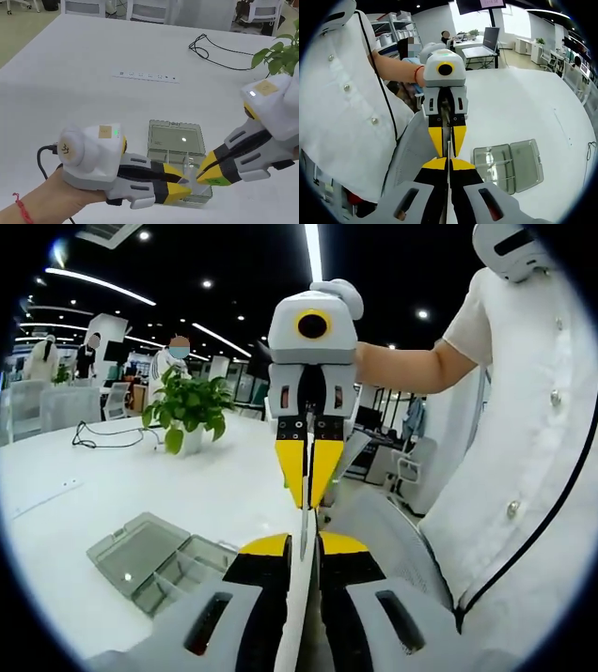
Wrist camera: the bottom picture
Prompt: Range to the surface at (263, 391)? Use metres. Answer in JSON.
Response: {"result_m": 2.030}

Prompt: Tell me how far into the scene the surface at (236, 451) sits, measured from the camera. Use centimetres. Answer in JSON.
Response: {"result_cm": 83.9}

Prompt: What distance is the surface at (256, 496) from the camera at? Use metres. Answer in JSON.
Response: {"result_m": 0.520}

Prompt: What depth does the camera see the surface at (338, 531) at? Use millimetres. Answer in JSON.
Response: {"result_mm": 353}

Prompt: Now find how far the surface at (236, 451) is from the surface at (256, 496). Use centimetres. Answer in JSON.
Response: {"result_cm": 37.4}

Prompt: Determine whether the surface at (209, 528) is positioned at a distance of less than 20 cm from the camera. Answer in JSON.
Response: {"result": false}

